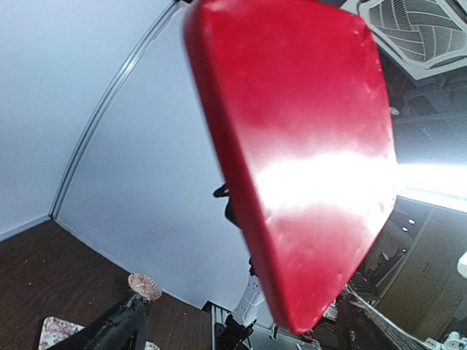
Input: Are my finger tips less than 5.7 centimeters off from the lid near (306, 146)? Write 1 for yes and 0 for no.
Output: 0
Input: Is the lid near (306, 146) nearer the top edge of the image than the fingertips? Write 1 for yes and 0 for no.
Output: 1
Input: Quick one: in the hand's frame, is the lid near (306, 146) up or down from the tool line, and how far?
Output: up by 5.8 centimeters
